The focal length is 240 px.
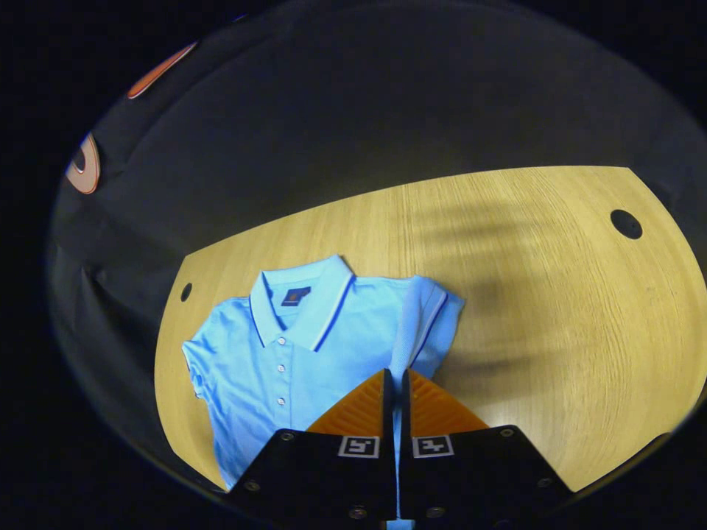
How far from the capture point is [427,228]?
0.271 metres

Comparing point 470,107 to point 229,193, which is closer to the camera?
point 470,107

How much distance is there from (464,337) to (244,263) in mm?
376

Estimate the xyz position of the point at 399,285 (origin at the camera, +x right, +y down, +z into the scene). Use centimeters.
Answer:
(4.7, 2.4, 23.6)

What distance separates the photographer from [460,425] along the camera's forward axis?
68 mm

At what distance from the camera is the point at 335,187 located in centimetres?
33.9

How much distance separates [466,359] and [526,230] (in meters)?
0.176

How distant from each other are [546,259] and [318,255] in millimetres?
284

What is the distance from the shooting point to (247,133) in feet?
0.718

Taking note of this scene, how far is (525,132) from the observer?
0.612ft

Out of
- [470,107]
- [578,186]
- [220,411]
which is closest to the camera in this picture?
[470,107]

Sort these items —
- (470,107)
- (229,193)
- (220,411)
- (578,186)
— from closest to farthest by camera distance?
(470,107) < (578,186) < (220,411) < (229,193)

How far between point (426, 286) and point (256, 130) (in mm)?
275

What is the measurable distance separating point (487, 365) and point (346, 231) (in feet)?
0.841

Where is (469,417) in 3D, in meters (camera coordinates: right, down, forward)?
(0.047, 0.076, 0.073)

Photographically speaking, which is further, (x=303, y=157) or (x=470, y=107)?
(x=303, y=157)

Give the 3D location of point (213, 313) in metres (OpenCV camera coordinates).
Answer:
(-0.242, 0.090, 0.344)

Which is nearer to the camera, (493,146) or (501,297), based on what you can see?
(501,297)

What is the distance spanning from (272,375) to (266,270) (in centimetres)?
18.4

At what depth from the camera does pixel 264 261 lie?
14.71 inches

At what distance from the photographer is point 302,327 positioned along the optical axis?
10.05 inches

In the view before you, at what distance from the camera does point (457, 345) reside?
0.182 m

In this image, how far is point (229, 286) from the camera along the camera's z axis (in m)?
0.385
